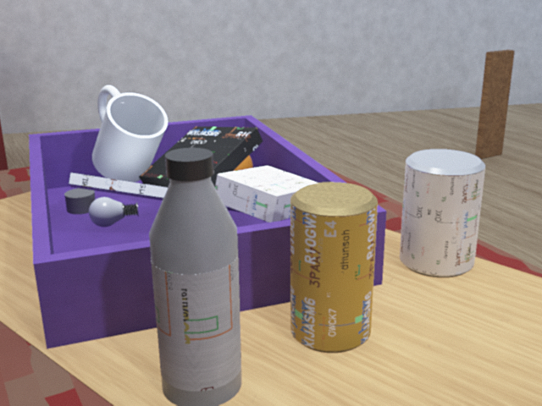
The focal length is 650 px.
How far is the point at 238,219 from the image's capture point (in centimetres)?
75.8

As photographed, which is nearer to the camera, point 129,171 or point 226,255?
point 226,255

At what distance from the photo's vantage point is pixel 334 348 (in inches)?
19.72

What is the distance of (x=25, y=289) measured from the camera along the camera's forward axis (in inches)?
24.08

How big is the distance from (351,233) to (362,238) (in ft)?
0.040

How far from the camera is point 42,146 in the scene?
2.766ft

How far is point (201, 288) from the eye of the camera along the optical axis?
41.5cm

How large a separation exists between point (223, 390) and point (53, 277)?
6.31 inches

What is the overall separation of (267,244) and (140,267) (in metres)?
0.108

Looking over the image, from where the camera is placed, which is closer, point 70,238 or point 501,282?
point 501,282

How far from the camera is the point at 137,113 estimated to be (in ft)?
2.502

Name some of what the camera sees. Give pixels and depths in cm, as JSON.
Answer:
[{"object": "can", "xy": [441, 212], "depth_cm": 59.4}, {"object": "mug", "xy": [122, 145], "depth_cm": 71.4}, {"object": "box", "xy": [260, 192], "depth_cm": 58.5}]

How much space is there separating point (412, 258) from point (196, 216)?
29.1 cm

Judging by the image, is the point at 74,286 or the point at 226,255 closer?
the point at 226,255

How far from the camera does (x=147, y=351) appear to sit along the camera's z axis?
20.23 inches

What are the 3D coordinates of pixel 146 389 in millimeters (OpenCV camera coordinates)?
(-89, 134, 469)

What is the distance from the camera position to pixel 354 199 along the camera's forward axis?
481mm

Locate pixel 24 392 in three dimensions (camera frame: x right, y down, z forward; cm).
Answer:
(-17.6, 13.6, 47.0)
